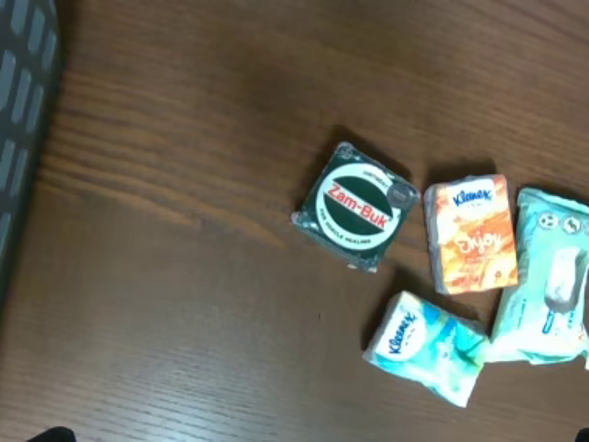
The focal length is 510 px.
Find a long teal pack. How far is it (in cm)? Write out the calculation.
Pixel: (569, 235)
Edge pixels: (550, 362), (582, 203)
Size in the image = √((582 - 550)² + (362 - 203)²) = 162 px
Physical size ≈ 11.0 cm
Depth = focal length × physical size / size in the image = 510 × 11.0 / 162 = 34.6 cm
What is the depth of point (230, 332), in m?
0.341
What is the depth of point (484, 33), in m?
0.363
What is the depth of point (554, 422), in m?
0.373
